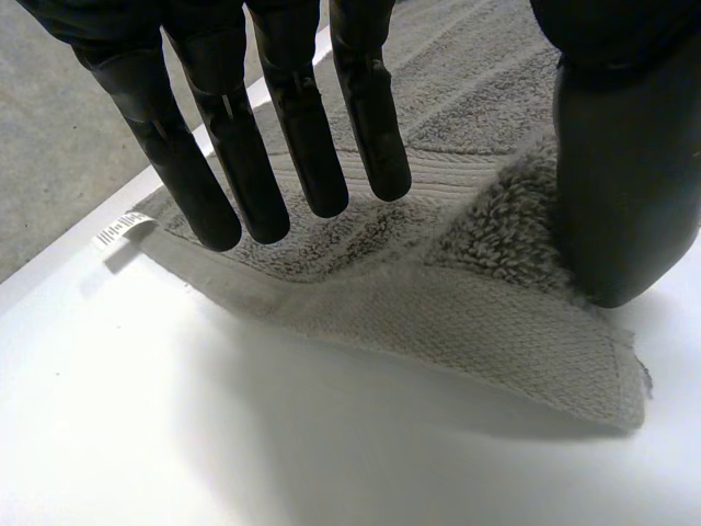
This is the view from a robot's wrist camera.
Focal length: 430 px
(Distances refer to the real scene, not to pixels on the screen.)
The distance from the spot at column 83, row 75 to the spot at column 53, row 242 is 21 centimeters.
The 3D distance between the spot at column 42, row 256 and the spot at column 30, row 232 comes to 4 centimeters.
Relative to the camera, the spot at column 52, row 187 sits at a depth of 52 centimeters.
